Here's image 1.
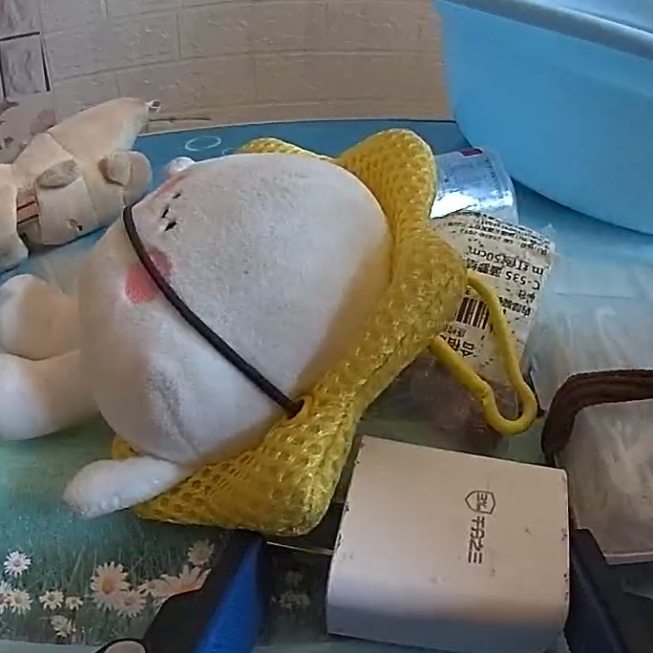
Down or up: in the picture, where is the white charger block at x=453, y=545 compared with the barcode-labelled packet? Down.
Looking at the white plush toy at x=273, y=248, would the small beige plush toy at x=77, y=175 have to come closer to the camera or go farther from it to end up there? Closer.
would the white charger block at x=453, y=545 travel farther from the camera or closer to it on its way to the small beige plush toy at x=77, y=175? Farther.
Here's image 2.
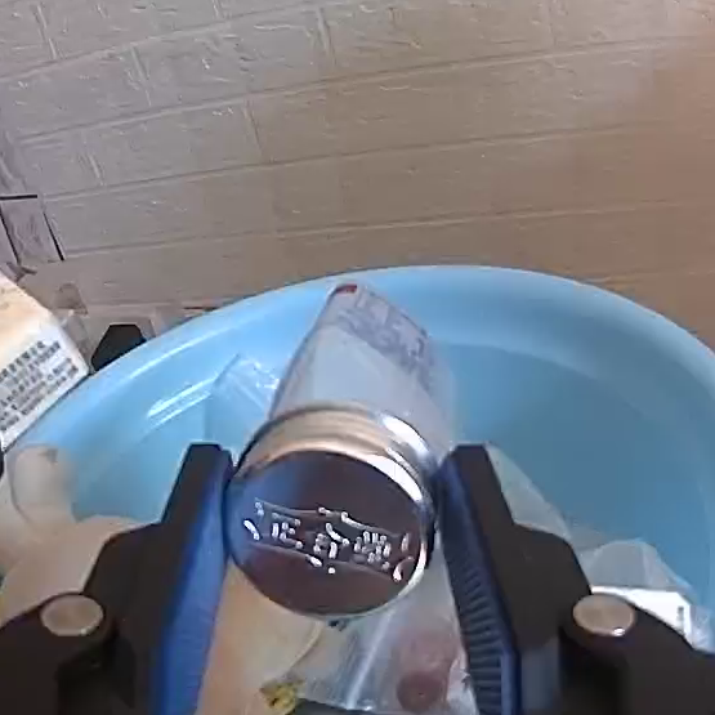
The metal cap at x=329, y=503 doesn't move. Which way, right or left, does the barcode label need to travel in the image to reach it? Right.
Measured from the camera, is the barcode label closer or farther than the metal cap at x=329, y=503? Farther.
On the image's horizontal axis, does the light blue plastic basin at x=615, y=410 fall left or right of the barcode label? Right.
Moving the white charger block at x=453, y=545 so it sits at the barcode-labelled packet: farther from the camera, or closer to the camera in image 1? Farther.
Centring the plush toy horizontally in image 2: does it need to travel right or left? Right.
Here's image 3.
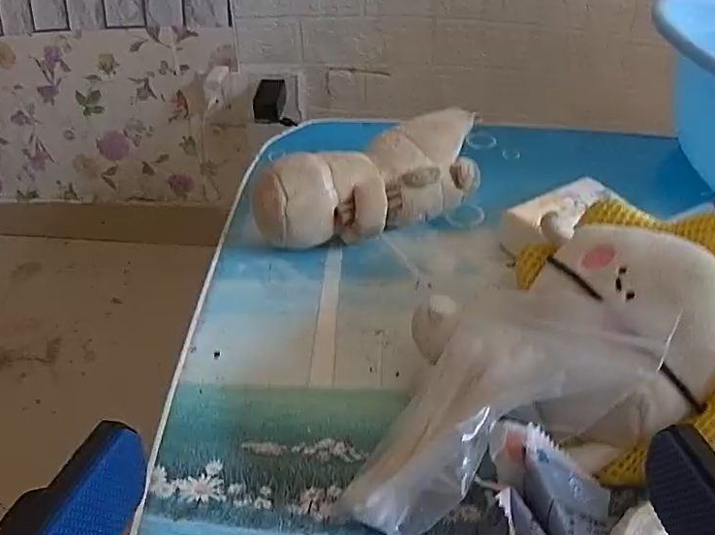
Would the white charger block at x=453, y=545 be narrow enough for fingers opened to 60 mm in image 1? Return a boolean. True
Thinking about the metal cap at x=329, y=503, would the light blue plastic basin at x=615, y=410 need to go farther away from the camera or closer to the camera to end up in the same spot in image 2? Closer.
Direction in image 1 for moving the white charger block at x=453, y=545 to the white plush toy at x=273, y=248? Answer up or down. Up.
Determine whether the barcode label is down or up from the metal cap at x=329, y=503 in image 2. Up.
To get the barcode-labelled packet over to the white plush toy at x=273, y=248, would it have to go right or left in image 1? Left.
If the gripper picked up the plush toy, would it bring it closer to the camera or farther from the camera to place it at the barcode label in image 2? Closer.
